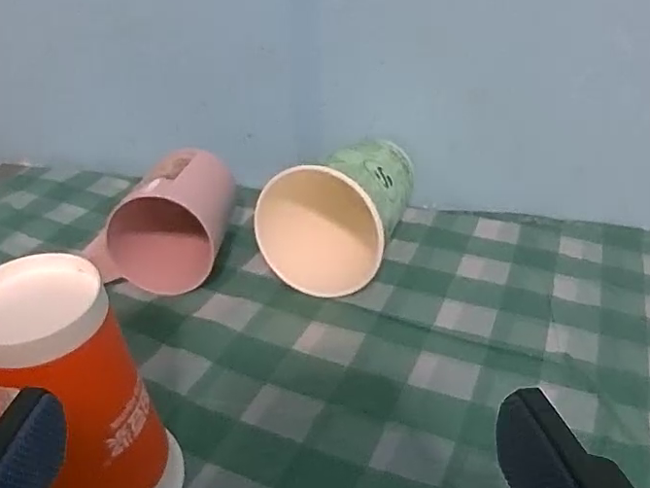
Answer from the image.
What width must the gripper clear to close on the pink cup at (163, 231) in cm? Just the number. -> 7.4
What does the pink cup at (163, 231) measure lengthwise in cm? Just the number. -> 10.9
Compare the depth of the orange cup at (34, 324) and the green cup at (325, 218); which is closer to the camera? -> orange cup
